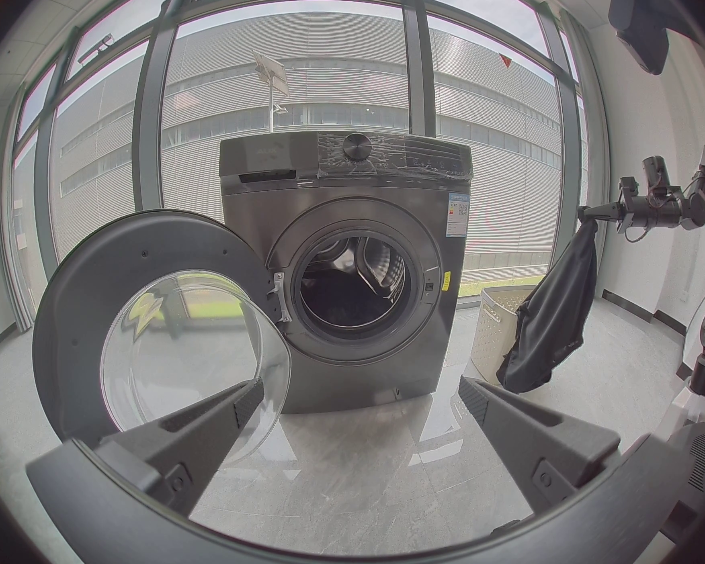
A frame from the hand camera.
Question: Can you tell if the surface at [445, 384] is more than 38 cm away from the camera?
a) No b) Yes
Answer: b

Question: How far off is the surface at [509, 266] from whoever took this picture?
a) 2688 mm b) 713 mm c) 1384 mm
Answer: c

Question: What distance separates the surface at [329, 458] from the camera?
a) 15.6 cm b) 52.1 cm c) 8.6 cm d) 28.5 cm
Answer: b

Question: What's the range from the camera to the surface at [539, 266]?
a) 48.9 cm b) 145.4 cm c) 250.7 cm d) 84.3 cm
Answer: b

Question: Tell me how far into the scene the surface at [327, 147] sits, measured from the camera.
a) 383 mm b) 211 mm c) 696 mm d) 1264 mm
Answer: a

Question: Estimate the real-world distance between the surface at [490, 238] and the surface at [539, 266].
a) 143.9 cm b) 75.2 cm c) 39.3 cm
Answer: b

